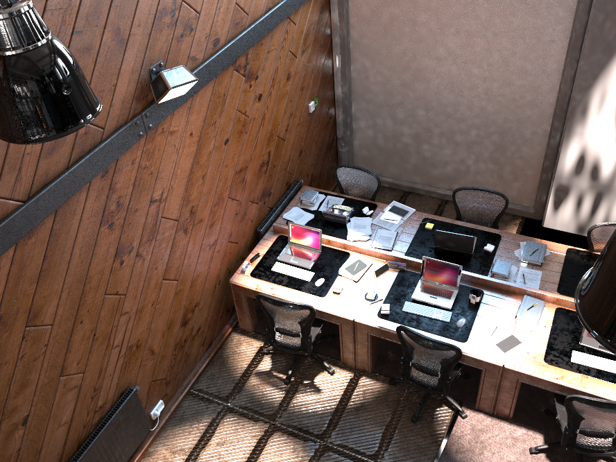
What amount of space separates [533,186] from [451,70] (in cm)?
177

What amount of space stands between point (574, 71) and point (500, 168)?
151 centimetres

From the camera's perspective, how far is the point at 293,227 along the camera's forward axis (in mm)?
6416

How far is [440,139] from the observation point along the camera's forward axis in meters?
7.67

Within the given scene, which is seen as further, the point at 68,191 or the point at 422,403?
the point at 422,403

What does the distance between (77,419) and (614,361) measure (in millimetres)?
4374

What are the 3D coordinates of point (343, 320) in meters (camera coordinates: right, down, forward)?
(0.34, 0.85, 5.79)

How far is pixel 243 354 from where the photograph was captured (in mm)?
6424

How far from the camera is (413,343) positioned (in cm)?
553

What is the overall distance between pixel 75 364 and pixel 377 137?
16.1 feet

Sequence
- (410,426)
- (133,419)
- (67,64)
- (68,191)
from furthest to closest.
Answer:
(410,426) → (133,419) → (68,191) → (67,64)

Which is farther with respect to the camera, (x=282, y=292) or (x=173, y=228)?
(x=282, y=292)

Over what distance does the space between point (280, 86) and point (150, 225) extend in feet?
7.59

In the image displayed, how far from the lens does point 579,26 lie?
20.0 feet

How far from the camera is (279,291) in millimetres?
6059

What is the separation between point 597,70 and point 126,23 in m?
4.44

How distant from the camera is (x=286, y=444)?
221 inches

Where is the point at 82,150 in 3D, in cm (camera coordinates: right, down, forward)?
(-152, -54, 415)

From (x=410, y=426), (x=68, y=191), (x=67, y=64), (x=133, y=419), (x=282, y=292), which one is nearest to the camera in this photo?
(x=67, y=64)

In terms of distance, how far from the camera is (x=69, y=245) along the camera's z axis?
424 centimetres

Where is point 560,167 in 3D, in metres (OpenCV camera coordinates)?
(2.80, -0.70, 6.83)

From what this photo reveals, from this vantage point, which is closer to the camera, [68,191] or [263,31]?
[68,191]

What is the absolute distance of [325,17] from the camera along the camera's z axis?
7.09 metres
